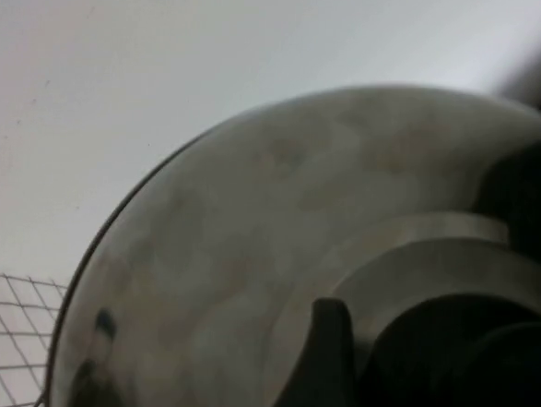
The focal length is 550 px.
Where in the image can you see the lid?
(256, 245)

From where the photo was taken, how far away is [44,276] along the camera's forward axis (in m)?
0.710

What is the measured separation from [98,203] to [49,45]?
0.257 meters

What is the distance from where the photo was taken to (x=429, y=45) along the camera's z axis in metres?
0.788

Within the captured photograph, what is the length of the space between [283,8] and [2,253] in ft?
1.294

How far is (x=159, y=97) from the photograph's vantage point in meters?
0.542

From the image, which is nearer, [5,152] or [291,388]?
[291,388]

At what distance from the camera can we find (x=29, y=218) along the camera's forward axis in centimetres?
58.2

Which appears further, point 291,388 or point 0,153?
point 0,153

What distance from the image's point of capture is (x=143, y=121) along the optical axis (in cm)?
55.4

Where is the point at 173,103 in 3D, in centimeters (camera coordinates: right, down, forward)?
(-9.7, -10.0, 56.2)

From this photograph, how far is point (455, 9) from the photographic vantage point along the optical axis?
74.3cm

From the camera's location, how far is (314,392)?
78 mm

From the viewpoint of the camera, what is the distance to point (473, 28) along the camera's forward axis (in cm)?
81.8

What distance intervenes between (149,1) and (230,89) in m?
0.175

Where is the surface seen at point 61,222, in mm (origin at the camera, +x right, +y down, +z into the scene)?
(-233, 22, 624)

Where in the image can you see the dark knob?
(440, 355)

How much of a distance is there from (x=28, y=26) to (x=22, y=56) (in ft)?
0.093

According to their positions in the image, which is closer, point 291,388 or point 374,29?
point 291,388
